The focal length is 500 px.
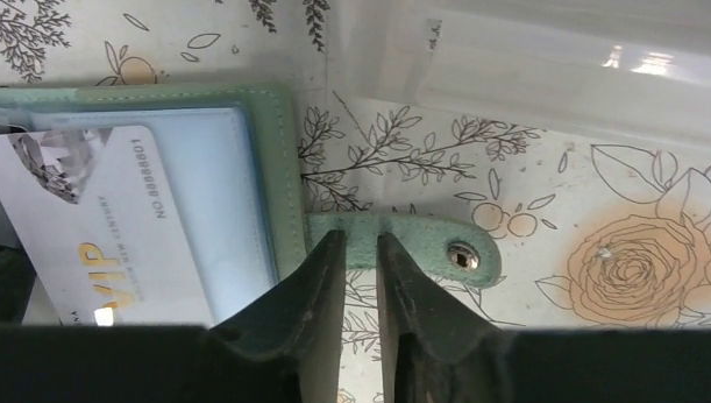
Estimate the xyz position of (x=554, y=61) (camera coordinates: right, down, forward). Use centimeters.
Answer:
(4.9, -3.5, 12.2)

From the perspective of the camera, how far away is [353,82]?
5.11 inches

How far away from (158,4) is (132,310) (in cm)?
9.6

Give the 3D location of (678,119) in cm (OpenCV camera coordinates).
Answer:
(8.2, -2.1, 12.5)

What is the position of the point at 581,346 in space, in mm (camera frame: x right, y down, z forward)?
(15, 9, 33)

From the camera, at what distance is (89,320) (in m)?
0.168

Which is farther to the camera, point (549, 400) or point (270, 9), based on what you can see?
point (270, 9)

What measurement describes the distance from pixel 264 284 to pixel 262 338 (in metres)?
0.083

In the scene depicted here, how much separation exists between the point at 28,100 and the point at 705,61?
6.96 inches

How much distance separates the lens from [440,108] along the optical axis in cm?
13.1

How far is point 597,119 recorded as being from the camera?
0.419 ft

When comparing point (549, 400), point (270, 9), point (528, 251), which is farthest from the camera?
point (528, 251)

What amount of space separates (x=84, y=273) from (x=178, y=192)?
46 millimetres

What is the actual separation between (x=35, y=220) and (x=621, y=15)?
16.8 cm

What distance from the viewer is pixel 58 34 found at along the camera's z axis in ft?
0.432

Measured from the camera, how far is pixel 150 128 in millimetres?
132

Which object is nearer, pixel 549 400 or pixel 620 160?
pixel 549 400

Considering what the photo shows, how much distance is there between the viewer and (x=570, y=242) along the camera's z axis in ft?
0.481

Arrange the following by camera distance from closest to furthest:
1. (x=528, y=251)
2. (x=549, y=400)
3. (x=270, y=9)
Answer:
(x=549, y=400) < (x=270, y=9) < (x=528, y=251)

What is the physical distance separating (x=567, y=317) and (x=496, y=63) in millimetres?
86

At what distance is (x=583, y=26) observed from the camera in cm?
11.7

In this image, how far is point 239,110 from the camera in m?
0.131

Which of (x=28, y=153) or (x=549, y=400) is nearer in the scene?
(x=549, y=400)
